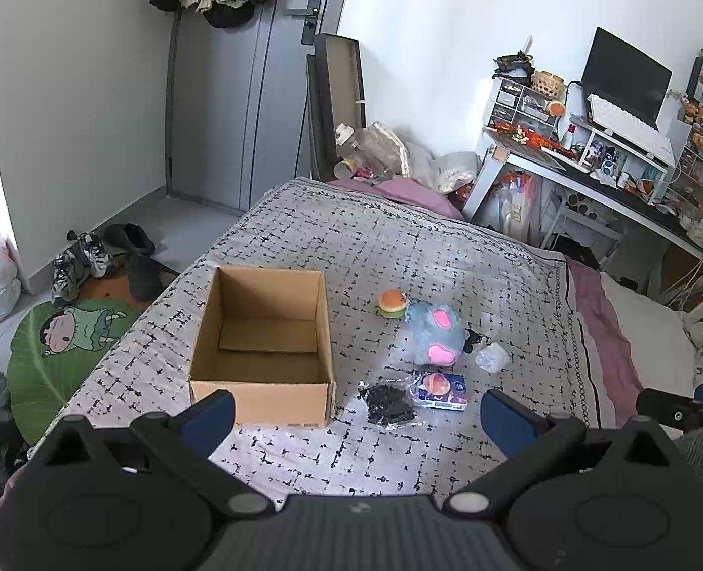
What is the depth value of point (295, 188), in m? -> 0.956
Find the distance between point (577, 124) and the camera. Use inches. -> 42.2
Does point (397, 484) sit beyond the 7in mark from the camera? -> Yes
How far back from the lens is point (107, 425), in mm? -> 367
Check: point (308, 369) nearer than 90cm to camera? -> Yes
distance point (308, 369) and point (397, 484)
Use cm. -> 19.9
